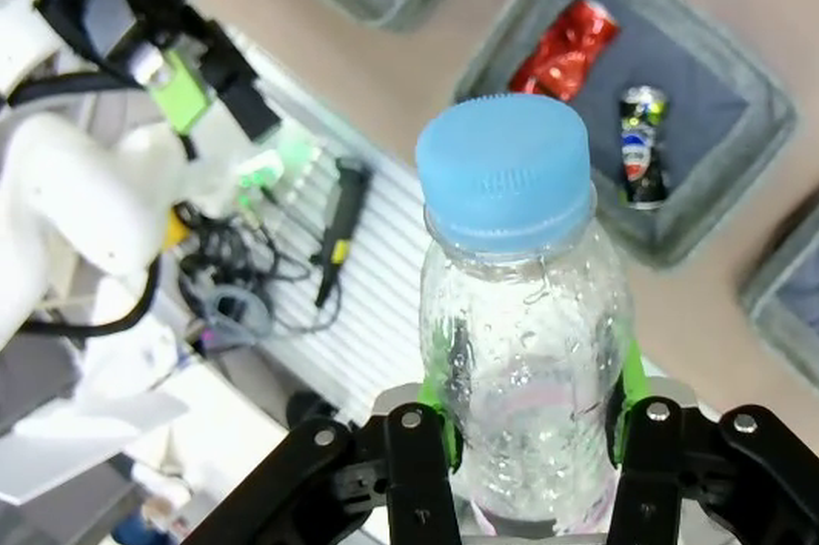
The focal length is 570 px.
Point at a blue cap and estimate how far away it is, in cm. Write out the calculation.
Pixel: (502, 160)
Edge pixels: (423, 182), (588, 165)
Apparent span = √((588 - 423)² + (182 - 165)²) = 166 px
Actual span ≈ 2.9 cm
Distance from the camera = focal length × actual span / apparent span = 570 × 2.9 / 166 = 10.0 cm
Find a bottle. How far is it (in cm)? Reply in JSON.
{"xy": [527, 300], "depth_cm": 10.3}
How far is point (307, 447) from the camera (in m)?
0.10
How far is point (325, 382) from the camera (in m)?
0.97
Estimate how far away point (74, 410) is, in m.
0.78
